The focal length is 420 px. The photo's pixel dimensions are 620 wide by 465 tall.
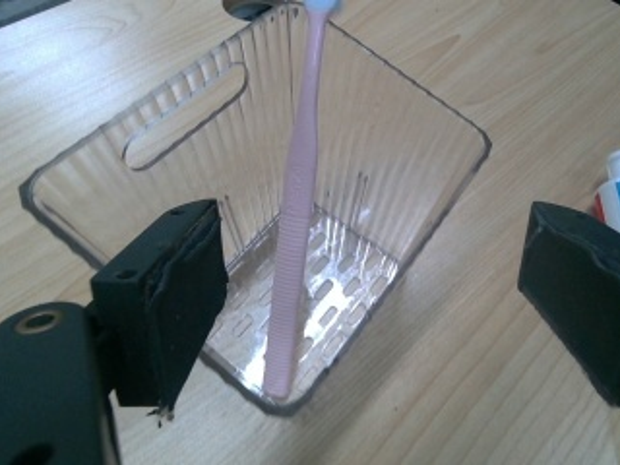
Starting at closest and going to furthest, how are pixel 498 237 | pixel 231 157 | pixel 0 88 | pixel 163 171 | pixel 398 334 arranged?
pixel 163 171
pixel 231 157
pixel 398 334
pixel 498 237
pixel 0 88

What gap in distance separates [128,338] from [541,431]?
195 mm

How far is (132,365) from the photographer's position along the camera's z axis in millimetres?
77

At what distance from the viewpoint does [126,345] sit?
0.076m

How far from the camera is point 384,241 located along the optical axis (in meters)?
0.223

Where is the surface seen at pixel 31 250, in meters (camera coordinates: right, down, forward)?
(-0.144, 0.010, 0.231)

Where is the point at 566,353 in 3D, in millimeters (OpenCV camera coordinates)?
(133, 63, 205)

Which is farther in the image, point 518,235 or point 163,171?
point 518,235

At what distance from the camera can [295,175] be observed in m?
0.158

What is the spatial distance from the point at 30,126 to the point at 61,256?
9.7cm

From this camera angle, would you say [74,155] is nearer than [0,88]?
Yes

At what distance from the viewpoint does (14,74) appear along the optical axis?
290 mm

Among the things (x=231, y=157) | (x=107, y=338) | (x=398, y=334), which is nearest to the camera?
(x=107, y=338)

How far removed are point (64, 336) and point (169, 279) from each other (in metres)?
0.019

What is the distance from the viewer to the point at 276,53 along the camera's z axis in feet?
0.537

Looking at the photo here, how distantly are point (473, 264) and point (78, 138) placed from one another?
247 millimetres

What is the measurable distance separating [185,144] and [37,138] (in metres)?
0.165

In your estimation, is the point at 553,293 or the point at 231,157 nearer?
the point at 553,293

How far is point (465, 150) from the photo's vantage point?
0.142 m

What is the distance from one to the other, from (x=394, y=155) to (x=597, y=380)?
113 millimetres

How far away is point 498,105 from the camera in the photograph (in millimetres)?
286

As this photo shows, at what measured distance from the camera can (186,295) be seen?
8.9 cm

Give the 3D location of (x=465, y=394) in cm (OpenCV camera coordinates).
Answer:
(7.5, 7.8, 19.6)
